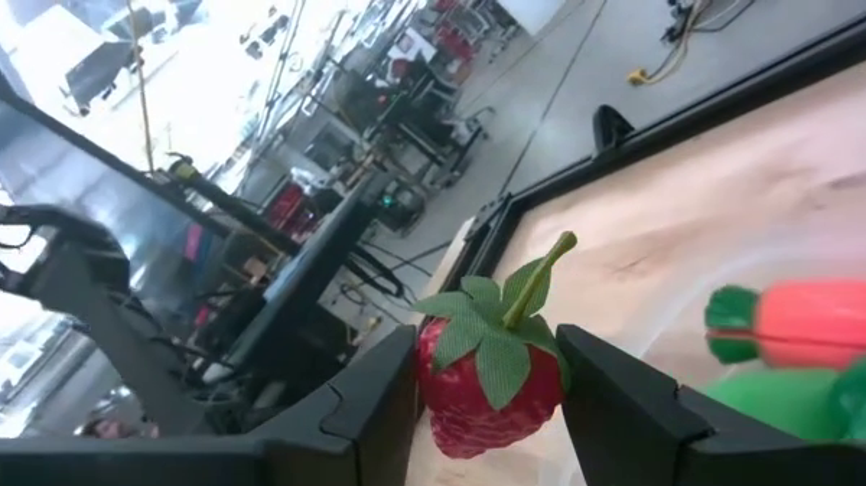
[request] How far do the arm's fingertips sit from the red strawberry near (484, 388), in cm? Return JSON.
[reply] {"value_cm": 2.0}
